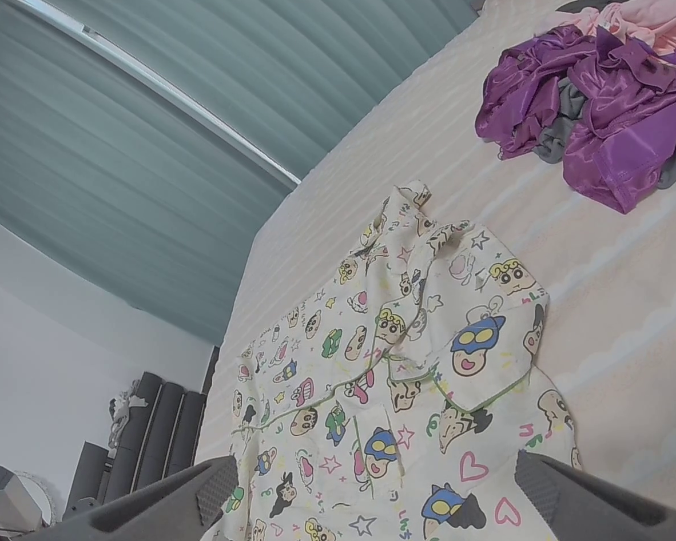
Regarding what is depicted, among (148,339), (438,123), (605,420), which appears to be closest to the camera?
(605,420)

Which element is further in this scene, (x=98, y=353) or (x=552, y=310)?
(x=98, y=353)

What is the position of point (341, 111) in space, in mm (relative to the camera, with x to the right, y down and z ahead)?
(8, -872, 1546)

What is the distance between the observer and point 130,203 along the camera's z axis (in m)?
1.736

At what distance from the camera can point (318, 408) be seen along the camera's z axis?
366 mm

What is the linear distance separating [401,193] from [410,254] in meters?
0.099

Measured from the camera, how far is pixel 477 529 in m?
0.142

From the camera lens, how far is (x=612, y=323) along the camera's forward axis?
16.1 centimetres

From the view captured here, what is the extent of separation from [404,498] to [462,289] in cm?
21.3

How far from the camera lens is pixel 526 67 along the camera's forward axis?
336 mm

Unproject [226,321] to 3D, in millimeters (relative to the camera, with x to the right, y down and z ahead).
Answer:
(-980, 427, 2502)

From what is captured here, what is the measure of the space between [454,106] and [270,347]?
66.6cm

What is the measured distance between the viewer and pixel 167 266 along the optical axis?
2062 millimetres

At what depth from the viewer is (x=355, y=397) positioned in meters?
0.316

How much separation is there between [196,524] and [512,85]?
0.540 metres

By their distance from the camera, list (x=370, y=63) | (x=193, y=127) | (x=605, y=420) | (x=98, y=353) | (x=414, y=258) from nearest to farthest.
(x=605, y=420) → (x=414, y=258) → (x=370, y=63) → (x=193, y=127) → (x=98, y=353)

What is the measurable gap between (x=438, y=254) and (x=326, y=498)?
30.1 cm

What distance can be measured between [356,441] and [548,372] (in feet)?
0.664

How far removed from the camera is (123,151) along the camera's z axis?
153.7 cm

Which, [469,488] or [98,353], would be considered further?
[98,353]

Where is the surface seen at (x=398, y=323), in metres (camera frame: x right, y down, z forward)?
(0.070, 0.061, 0.332)

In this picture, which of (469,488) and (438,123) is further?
(438,123)

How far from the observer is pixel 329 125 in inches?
62.39
